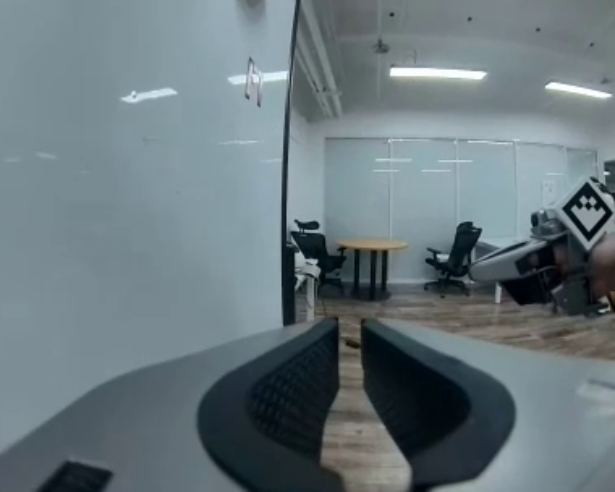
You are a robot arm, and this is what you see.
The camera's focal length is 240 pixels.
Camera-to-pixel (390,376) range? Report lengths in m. 0.09m
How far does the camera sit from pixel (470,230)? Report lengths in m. 2.82m
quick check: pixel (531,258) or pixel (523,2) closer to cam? pixel (531,258)
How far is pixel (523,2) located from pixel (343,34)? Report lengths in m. 2.48m
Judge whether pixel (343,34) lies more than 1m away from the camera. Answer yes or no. yes
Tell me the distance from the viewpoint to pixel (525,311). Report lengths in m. 2.34m
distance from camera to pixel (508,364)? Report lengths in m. 0.06m
